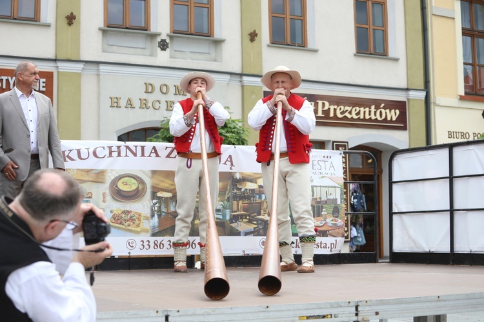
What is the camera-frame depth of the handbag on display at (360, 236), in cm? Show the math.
Edges: (359, 227), (359, 246)
Real size parallel to the image plane ≈ 35.7 cm
Size in pixels = 246 - 227 = 19 px
Focal length ≈ 750 px
Depth = focal length × real size / size in pixels = 750 × 35.7 / 19 = 1409.2 cm
